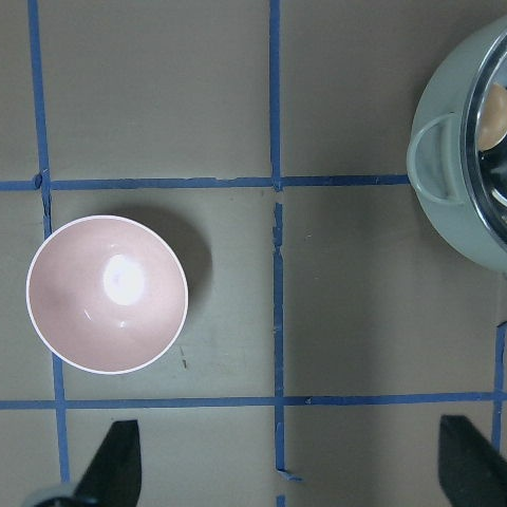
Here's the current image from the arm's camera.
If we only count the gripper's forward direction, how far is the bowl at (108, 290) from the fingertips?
350 millimetres.
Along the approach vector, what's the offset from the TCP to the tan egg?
277 millimetres.
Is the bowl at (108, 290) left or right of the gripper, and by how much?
Left: 159 millimetres.
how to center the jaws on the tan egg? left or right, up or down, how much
Right: 202 millimetres and up: 154 millimetres.
